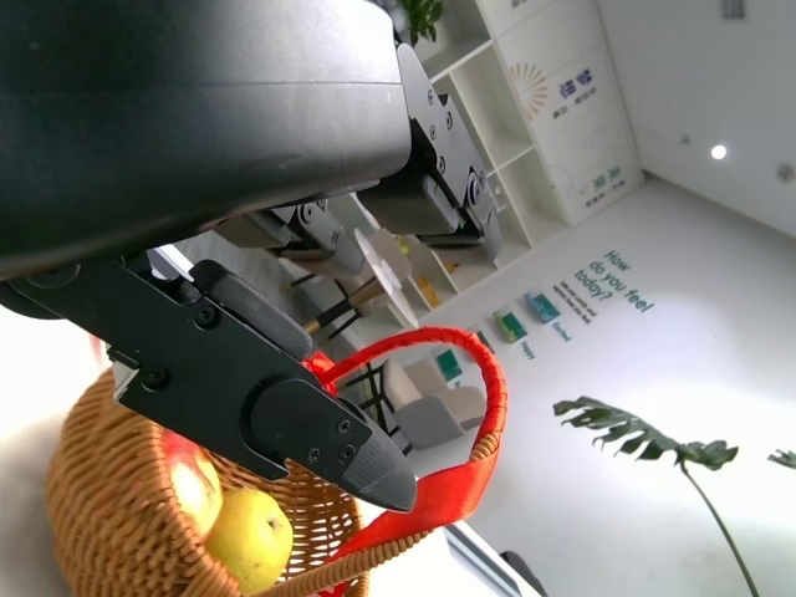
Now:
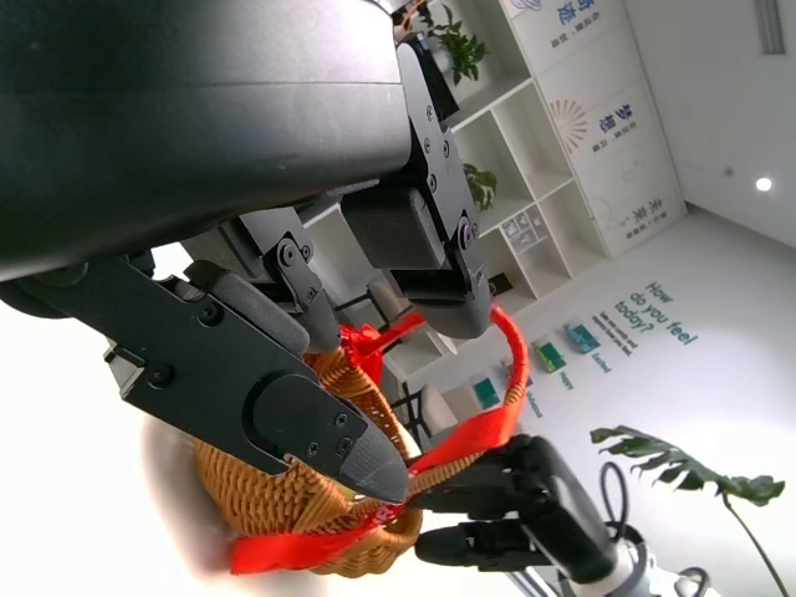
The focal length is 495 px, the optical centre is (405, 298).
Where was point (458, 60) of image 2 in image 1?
[415, 20]
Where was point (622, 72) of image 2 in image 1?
[582, 36]
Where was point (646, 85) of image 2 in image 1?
[606, 49]
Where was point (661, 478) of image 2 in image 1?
[622, 449]
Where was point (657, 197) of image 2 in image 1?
[615, 165]
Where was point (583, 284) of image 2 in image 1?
[544, 253]
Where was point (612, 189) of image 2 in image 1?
[572, 157]
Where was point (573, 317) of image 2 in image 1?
[534, 287]
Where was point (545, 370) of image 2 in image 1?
[506, 340]
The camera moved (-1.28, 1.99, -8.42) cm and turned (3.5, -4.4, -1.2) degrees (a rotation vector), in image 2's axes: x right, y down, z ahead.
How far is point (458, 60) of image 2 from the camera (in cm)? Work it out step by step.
Match in image 1: (415, 20)
Lens distortion: small
Without the rotation = (415, 20) rotated by (-3.5, 4.4, 1.2) degrees = (458, 58)
Shift in y = 58 − 60 = -2 px, too small to triangulate
Depth ≈ 334.4 cm
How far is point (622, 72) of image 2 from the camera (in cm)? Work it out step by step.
Match in image 1: (582, 36)
Lens distortion: small
Without the rotation = (582, 36) rotated by (-3.5, 4.4, 1.2) degrees = (625, 70)
Shift in x = 625 − 622 = 3 px, too small to triangulate
Depth ≈ 342.5 cm
